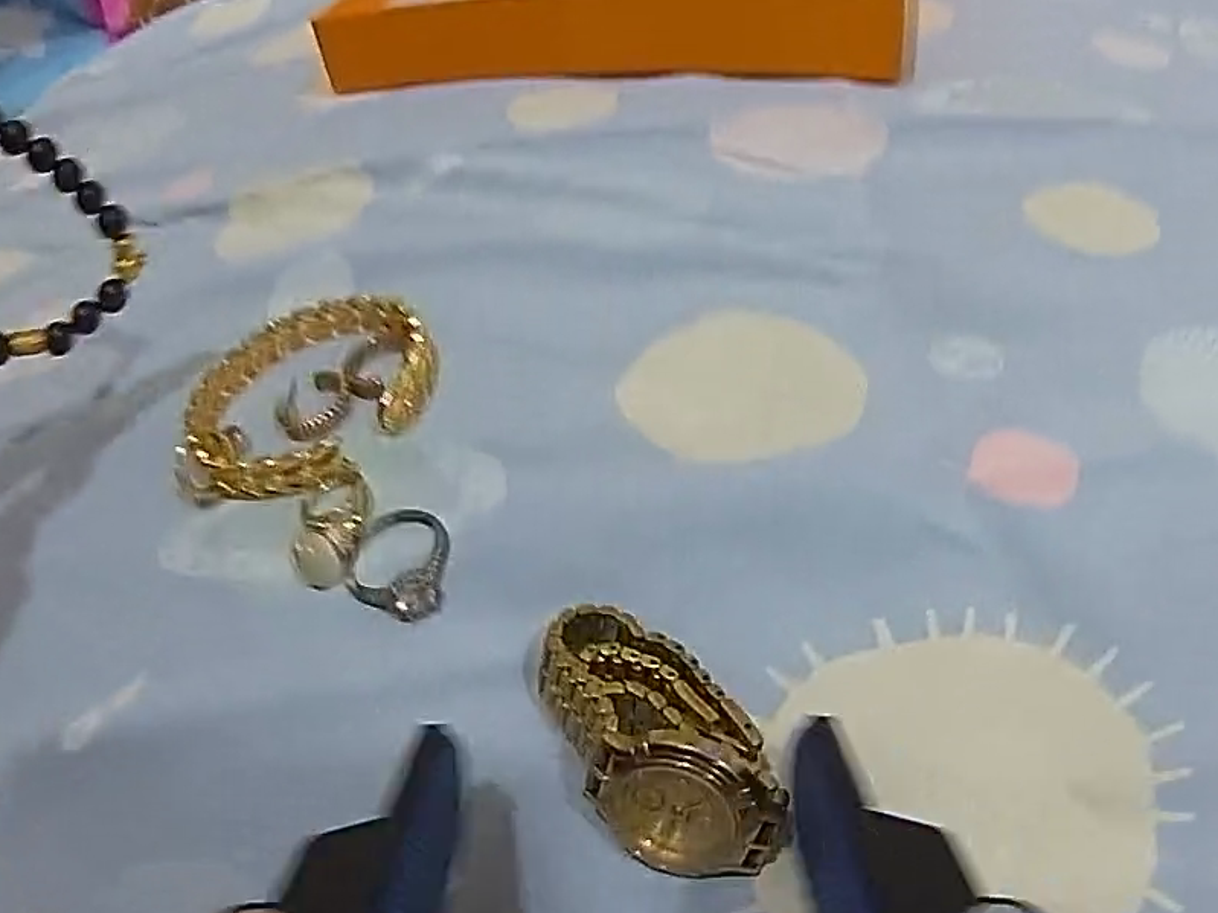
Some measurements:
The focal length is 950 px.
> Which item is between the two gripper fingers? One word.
Watch
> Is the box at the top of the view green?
No, the box at the top is orange.
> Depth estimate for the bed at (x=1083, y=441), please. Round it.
0.16 meters.
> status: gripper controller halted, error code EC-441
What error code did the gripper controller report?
The gripper controller reported error code EC-441.
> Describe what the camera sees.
A gripper is over a light blue patterned fabric with a gold-toned watch between its jaws, plus some rings, a gold bracelet, a dark beaded strand and part of an orange box.
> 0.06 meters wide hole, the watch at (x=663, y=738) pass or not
yes
